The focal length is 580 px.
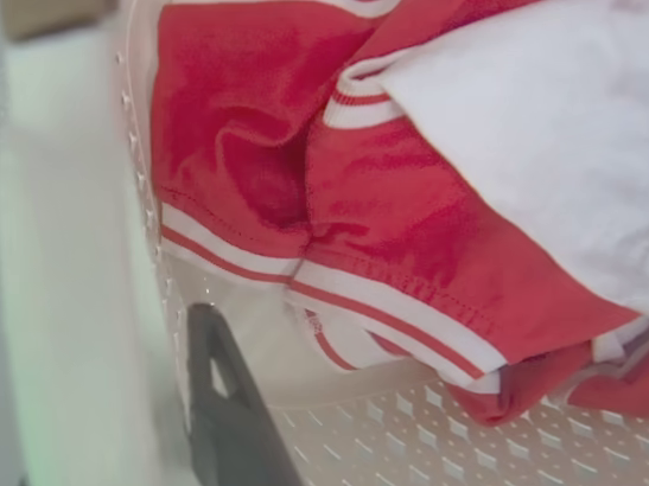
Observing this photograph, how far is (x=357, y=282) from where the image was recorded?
0.211 metres

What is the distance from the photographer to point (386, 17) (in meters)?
0.217

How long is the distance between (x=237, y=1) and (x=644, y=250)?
15.8cm

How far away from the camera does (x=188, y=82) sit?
0.198 m

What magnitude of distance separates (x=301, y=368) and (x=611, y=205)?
119 mm

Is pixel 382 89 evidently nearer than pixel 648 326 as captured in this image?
Yes

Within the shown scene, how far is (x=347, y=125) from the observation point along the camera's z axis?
200 millimetres

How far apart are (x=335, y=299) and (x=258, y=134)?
6.5cm

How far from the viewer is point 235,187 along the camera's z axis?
0.664ft

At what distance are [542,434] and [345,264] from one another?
0.099m

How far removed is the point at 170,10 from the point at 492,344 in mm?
157

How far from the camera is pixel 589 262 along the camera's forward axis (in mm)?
213

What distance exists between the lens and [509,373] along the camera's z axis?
0.240 metres

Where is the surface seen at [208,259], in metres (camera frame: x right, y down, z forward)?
(-0.041, 0.005, 0.206)

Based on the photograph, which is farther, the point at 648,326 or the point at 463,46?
the point at 648,326

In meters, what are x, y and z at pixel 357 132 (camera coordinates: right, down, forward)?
(0.010, -0.036, 0.200)

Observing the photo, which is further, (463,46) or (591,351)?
(591,351)

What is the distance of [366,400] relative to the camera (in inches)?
9.52

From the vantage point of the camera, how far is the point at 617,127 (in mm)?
216

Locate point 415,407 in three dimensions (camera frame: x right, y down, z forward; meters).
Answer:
(0.035, 0.065, 0.239)

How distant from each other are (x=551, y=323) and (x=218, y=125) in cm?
13.1
